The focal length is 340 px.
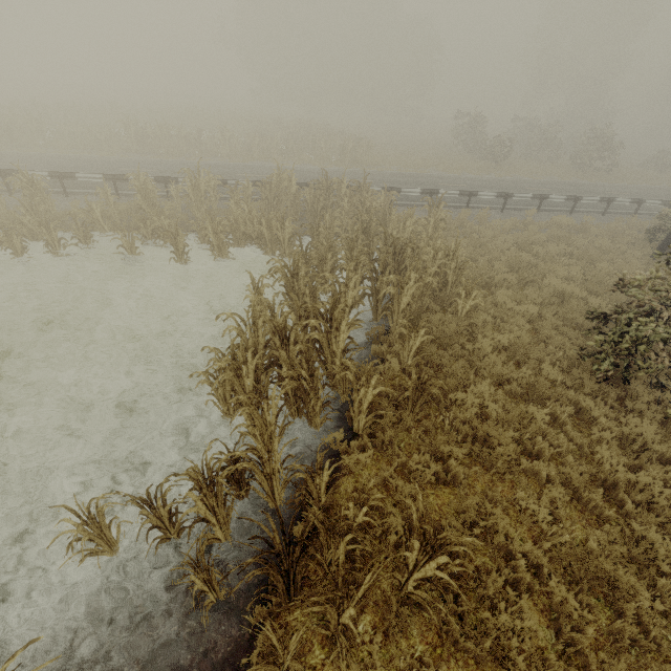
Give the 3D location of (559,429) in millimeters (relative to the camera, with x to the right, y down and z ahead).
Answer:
(4290, 1798, 6430)

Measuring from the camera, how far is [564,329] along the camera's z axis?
8.60m

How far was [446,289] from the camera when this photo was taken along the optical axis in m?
9.52

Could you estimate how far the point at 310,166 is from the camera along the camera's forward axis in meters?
22.8

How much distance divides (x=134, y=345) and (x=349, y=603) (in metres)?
7.52

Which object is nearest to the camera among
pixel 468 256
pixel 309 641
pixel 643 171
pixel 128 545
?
pixel 309 641

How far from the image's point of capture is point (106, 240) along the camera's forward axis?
12133 mm

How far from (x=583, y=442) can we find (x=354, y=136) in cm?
2775

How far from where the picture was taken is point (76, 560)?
4402mm

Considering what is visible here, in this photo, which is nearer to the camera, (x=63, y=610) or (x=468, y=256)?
(x=63, y=610)

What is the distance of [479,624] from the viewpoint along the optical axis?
3977 mm

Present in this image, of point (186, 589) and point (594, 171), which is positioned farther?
point (594, 171)

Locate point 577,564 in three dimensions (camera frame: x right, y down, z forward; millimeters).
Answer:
(3281, 3110, 4555)

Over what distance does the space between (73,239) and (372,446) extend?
1289cm

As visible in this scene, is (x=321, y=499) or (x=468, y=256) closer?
(x=321, y=499)

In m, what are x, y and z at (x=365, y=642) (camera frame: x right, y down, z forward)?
(0.34, 3.45, 3.77)

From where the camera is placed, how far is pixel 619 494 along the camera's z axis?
17.3 feet

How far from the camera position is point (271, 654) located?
11.5 feet

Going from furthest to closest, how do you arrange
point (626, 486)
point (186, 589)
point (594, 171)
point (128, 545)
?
point (594, 171) → point (626, 486) → point (128, 545) → point (186, 589)
